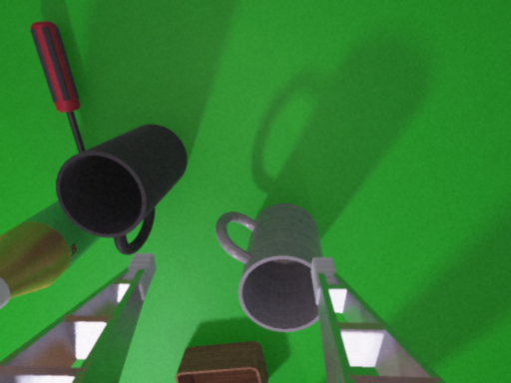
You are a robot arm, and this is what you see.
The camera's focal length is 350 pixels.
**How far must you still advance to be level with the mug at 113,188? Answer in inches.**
~6.9 inches

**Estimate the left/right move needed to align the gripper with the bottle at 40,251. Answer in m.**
0.155 meters left

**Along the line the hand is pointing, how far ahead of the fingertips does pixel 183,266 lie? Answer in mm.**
~198 millimeters

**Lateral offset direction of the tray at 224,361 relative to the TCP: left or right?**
left

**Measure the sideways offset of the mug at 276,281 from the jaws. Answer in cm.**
2.6 centimeters right

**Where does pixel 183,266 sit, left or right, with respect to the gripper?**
left

